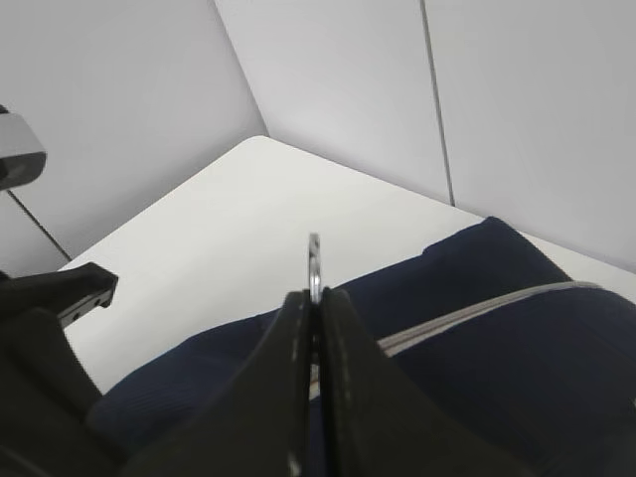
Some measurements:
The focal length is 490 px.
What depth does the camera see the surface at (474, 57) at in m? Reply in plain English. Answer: Roughly 0.404 m.
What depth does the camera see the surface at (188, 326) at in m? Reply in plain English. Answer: Roughly 0.538 m.
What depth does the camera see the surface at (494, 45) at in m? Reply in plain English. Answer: Roughly 0.383 m.
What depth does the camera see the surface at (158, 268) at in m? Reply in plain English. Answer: Roughly 0.639 m.
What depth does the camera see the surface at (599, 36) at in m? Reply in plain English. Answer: Roughly 0.319 m.
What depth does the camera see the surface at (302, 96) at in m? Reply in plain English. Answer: Roughly 0.672 m.
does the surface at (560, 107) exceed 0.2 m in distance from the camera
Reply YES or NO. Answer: YES
